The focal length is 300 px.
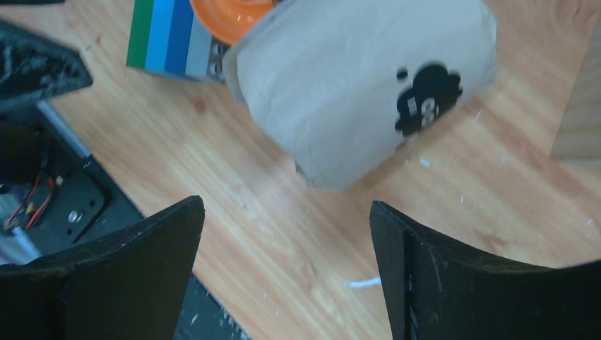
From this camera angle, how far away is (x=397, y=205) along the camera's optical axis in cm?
23.8

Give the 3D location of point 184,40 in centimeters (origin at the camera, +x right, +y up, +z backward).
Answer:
(-9.1, 10.3, -24.3)

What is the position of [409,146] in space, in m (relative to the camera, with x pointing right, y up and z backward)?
(0.087, 0.017, -0.236)

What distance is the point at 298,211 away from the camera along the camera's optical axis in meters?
0.257

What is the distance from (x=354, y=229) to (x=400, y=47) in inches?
5.89

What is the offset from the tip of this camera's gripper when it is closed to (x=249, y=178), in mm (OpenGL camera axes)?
(-36, 9, -117)

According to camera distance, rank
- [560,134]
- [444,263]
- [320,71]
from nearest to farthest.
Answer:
1. [444,263]
2. [320,71]
3. [560,134]

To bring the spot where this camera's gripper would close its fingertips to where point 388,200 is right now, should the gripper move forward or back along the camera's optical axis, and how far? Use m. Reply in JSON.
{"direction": "forward", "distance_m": 0.091}

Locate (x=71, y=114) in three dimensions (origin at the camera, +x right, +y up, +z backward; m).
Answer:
(-0.233, 0.055, -0.310)

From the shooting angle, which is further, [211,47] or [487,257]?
[211,47]

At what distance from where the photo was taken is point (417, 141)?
0.770 feet

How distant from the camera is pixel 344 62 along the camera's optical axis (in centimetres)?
14.5

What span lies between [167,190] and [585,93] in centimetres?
32.9

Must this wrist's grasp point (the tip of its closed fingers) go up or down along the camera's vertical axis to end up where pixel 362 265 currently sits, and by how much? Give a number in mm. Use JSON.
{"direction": "down", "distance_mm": 60}

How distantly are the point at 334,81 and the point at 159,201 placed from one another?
0.217 metres

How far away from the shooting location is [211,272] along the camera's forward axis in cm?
27.6

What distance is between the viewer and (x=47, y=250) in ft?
1.019

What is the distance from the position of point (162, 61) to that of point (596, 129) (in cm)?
30.3

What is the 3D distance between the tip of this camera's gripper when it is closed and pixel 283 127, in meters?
0.039

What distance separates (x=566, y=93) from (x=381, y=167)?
0.136 m

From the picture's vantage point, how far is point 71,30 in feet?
1.010

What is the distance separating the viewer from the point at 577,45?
0.687 ft

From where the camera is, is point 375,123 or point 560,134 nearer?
point 375,123

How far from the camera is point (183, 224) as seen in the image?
125 mm

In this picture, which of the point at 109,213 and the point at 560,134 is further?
the point at 109,213

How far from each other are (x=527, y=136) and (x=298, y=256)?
0.196 m

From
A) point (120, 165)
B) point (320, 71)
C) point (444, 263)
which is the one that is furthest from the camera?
point (120, 165)
